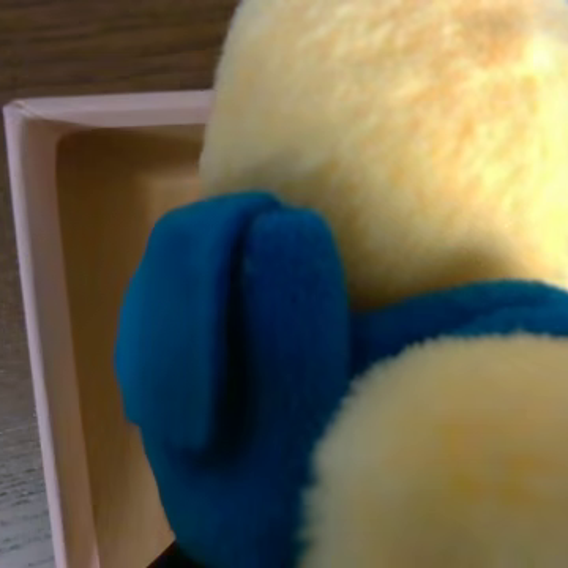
<question>Compute the x-y correction (tool frame, no approach) needed to point the gripper at the plush at (297, 289). I need it in centimeters.</question>
<answer>0.3 cm to the left / 4.5 cm up.</answer>
